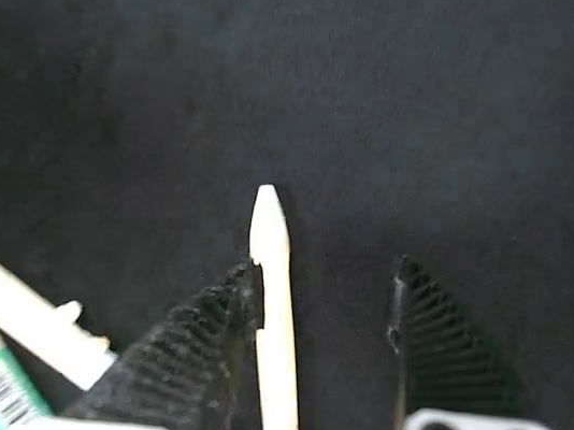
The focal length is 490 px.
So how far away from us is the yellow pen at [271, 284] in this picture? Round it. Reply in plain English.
The yellow pen at [271, 284] has a depth from the camera of 15cm.

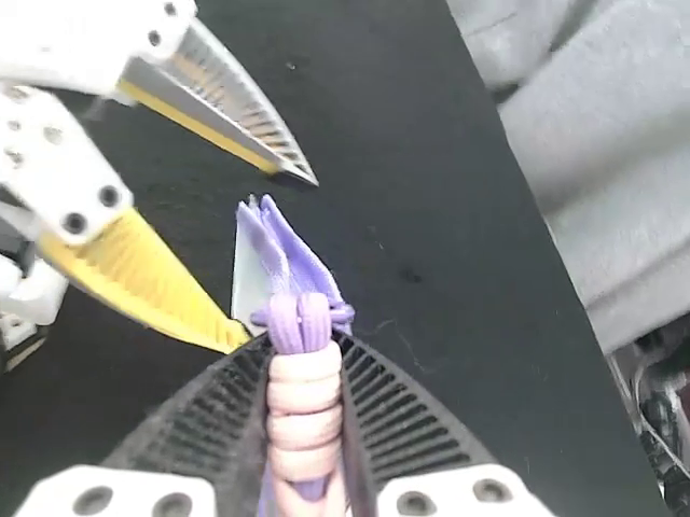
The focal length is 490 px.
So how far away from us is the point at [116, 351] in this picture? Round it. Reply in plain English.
The point at [116, 351] has a depth from the camera of 28cm.

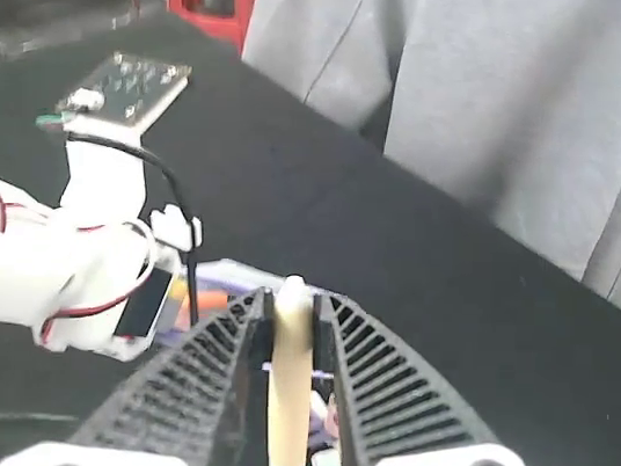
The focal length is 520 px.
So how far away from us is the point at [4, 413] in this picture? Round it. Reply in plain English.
The point at [4, 413] has a depth from the camera of 38cm.

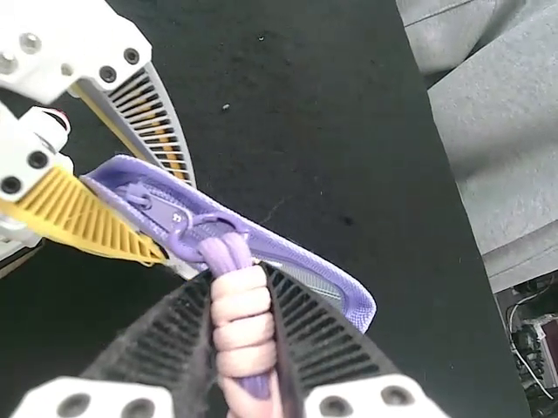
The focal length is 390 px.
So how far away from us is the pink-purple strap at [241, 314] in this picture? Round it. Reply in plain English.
The pink-purple strap at [241, 314] has a depth from the camera of 11cm.

